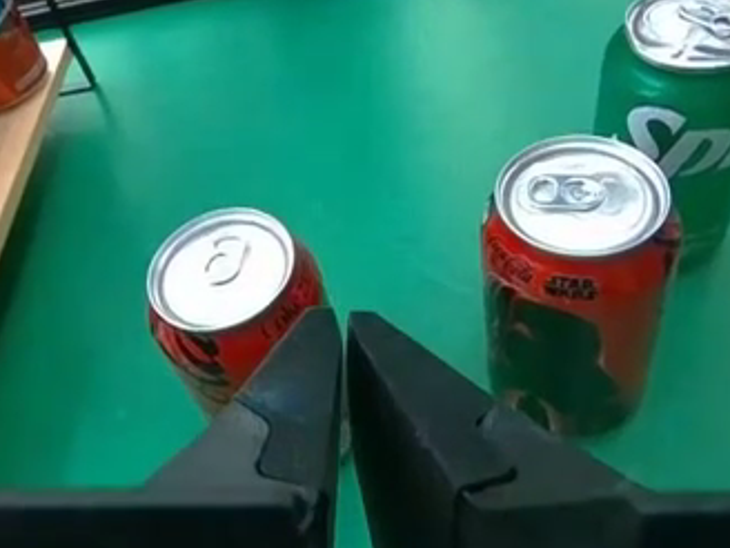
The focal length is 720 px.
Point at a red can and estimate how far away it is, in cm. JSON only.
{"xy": [230, 301], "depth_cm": 24.3}
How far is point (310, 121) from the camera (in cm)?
48.8
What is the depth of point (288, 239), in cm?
25.6
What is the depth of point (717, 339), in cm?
31.9
